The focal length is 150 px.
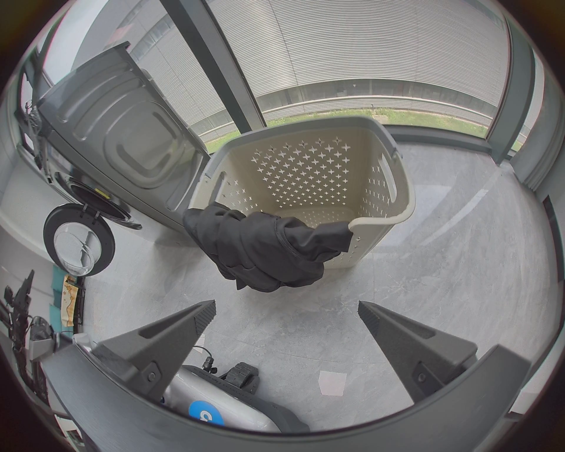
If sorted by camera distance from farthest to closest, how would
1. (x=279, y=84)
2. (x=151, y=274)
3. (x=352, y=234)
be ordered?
(x=151, y=274) > (x=279, y=84) > (x=352, y=234)

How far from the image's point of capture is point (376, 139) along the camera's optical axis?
244mm

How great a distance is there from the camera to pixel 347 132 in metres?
0.285

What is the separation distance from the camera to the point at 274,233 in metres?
0.221

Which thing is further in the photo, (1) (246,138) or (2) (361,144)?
(1) (246,138)

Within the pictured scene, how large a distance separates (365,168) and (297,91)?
550 millimetres

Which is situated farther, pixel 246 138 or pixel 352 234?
pixel 246 138

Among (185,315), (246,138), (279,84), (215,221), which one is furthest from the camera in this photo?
(279,84)

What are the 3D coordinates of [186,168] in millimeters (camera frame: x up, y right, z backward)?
(225, -372, -513)

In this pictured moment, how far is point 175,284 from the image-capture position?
2.112 feet

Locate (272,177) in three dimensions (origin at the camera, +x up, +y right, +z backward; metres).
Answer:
(0.150, -0.030, -0.457)

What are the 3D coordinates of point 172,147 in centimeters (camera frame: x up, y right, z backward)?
(28.4, -39.7, -44.1)

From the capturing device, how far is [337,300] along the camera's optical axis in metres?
0.429

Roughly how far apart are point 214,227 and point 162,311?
0.782 meters

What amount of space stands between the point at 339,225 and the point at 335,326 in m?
0.380

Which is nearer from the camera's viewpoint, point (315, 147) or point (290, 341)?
point (315, 147)

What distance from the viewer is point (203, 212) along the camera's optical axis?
0.788 ft

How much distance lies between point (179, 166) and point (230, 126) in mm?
464

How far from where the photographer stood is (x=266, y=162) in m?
0.407

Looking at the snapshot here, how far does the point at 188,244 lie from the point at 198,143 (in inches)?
18.33

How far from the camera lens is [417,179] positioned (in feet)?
1.659

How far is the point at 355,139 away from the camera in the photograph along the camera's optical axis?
29.0 centimetres

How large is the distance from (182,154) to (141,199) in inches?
9.48
